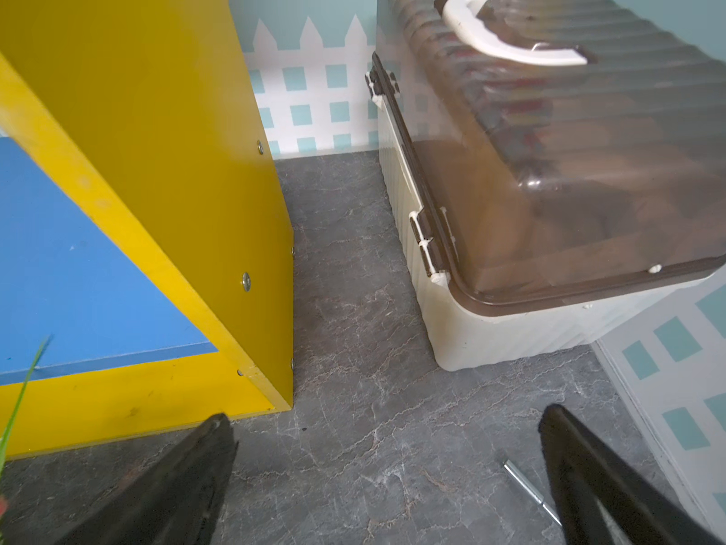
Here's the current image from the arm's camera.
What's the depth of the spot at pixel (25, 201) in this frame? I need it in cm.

About 22.5 centimetres.

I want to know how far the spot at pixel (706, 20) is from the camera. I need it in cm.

About 19.1 centimetres.

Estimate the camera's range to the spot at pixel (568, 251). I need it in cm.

About 15.3 centimetres.

